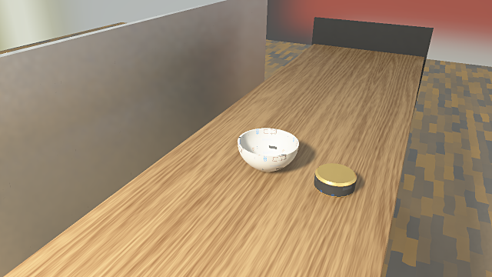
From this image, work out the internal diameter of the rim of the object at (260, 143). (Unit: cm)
12.9
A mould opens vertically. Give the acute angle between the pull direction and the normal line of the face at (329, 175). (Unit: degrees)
0
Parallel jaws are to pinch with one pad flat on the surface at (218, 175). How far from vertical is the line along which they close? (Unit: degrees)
0
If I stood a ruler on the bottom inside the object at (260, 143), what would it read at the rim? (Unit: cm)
6.0
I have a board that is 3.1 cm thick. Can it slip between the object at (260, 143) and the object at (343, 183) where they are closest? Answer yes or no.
Yes
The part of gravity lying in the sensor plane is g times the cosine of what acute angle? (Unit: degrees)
27
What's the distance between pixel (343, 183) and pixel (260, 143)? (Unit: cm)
23.3
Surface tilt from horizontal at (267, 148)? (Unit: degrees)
46
